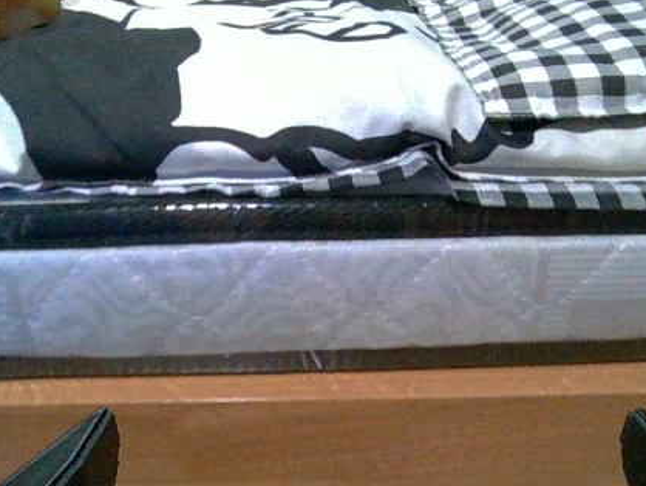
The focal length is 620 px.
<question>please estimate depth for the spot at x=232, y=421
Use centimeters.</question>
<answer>26 cm</answer>
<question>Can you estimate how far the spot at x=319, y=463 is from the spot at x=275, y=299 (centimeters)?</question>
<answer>8 cm</answer>
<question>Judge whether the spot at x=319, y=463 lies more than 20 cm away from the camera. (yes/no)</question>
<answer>yes</answer>
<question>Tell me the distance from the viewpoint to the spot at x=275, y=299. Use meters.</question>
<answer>0.27 m</answer>
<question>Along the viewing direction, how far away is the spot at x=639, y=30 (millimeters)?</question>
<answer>314 mm</answer>
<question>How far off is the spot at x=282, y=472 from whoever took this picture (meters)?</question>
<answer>0.28 m</answer>
